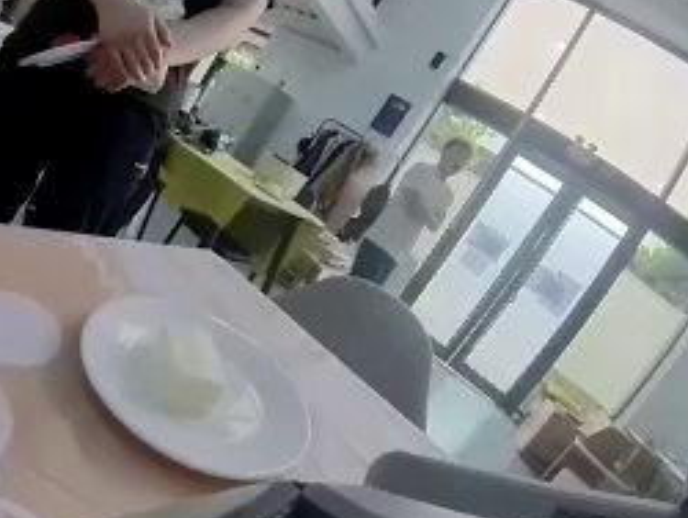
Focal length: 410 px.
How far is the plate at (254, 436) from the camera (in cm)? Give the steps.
Actual size ≈ 14.6 cm
Edge pixels: (88, 319), (299, 459)
Apparent size = √((299 - 88)² + (459 - 319)²) = 253 px
Depth = focal length · actual size / apparent size = 410 · 14.6 / 253 = 23.7 cm
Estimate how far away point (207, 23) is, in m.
0.68
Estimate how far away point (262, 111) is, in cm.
427.6
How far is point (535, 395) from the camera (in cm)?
369.6
